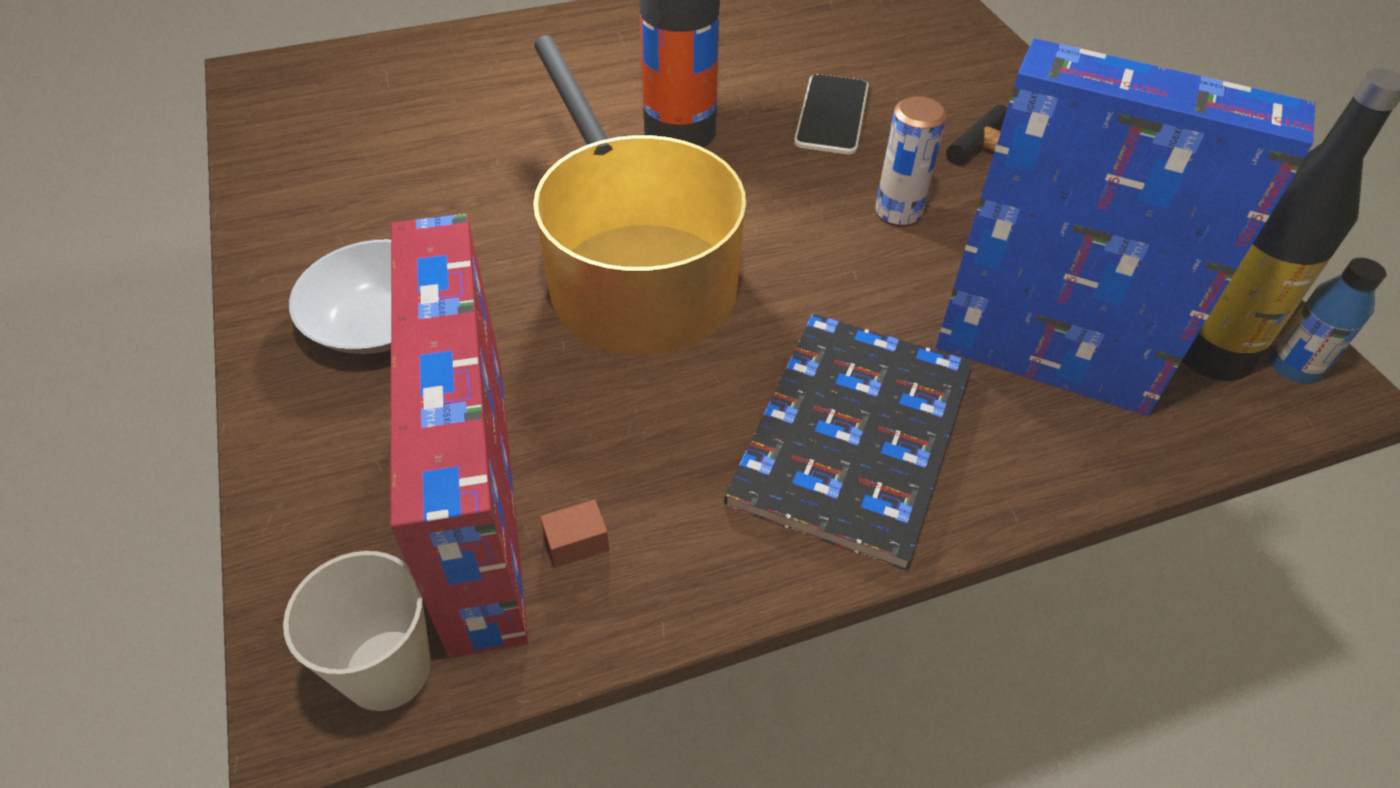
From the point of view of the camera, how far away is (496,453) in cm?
69.4

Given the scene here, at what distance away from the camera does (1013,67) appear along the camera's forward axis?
4.150 ft

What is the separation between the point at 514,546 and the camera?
732mm

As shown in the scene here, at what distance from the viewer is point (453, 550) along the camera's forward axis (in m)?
0.61

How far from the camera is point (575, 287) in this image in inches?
34.43

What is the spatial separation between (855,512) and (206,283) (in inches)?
70.31

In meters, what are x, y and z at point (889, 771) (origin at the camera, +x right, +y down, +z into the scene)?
(0.283, 0.565, 1.411)

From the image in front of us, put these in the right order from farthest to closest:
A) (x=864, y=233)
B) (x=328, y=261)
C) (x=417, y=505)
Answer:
1. (x=864, y=233)
2. (x=328, y=261)
3. (x=417, y=505)

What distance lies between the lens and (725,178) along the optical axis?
0.94 m

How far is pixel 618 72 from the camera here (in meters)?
1.24

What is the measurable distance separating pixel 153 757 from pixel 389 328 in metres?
0.92

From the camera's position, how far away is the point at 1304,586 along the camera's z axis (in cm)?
162.1

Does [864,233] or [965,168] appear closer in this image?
[864,233]

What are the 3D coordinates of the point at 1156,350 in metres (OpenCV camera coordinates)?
(0.399, -0.038, 0.825)

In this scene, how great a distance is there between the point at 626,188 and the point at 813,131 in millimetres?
282

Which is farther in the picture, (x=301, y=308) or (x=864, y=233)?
(x=864, y=233)

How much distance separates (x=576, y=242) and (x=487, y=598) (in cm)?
46.5

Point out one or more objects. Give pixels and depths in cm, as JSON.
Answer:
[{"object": "pot", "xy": [637, 227], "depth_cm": 103.7}, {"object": "box", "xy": [1116, 219], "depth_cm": 75.2}]
